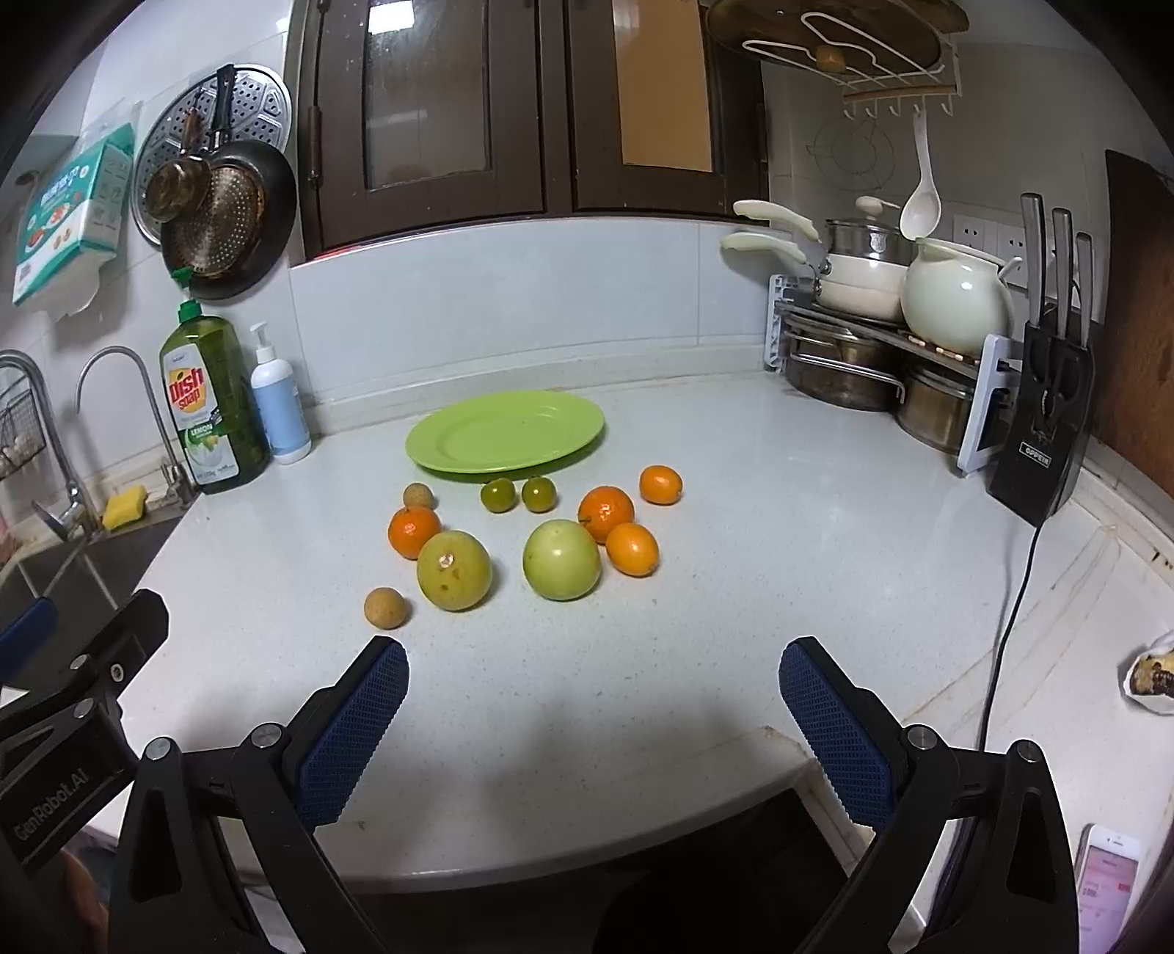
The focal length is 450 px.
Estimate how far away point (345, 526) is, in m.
0.368
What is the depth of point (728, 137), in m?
0.556
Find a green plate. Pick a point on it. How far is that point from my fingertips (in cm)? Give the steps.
Where the fingertips would meet: at (597, 629), depth ≈ 12.9 cm
Green plate: at (515, 428), depth ≈ 51.7 cm
Forward = object depth - fingertip depth = 51.7 - 12.9 = 38.8 cm
Right of the fingertips ≈ -9.2 cm
Down from the fingertips ≈ -12.5 cm
Distance = √(forward² + right² + down²) = √(38.8² + (-9.2)² + (-12.5)²) = 41.8 cm
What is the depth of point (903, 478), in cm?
40.3
